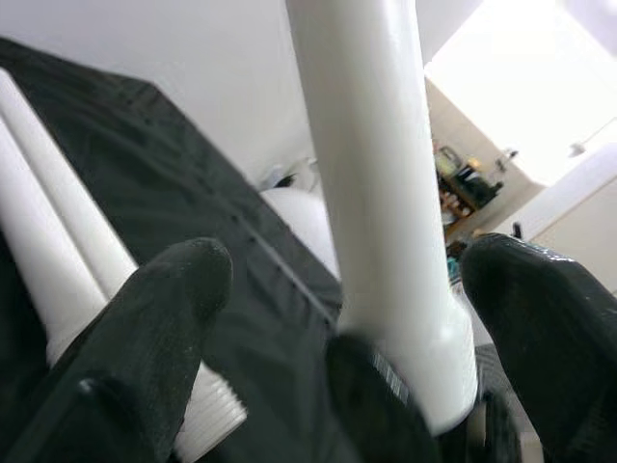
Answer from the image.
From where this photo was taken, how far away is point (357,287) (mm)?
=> 92 mm
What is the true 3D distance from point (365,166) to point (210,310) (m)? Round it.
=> 0.05 m
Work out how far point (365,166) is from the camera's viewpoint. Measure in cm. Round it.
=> 8 cm
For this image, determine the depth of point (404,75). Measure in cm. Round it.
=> 8 cm
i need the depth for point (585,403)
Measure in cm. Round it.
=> 6 cm
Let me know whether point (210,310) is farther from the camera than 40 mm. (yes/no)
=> yes
